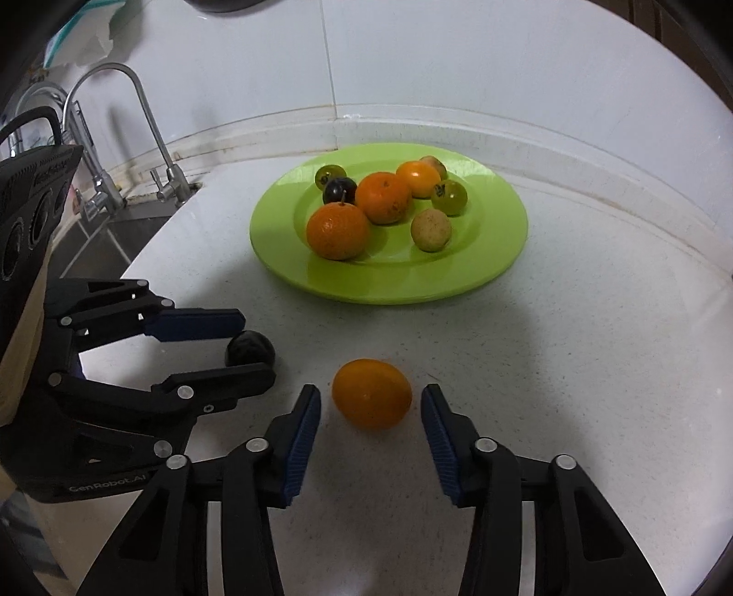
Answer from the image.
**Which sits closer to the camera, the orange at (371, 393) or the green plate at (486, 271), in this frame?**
The orange, I think.

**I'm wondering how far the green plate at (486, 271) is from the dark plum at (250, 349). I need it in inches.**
The distance is about 5.4 in.

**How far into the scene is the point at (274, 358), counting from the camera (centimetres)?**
It's about 14.2 cm away.

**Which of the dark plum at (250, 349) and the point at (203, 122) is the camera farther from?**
The point at (203, 122) is the more distant one.

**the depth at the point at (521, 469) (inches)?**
The camera is 2.6 in from the point at (521, 469).

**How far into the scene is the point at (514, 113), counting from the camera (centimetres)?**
Depth: 21.7 cm.

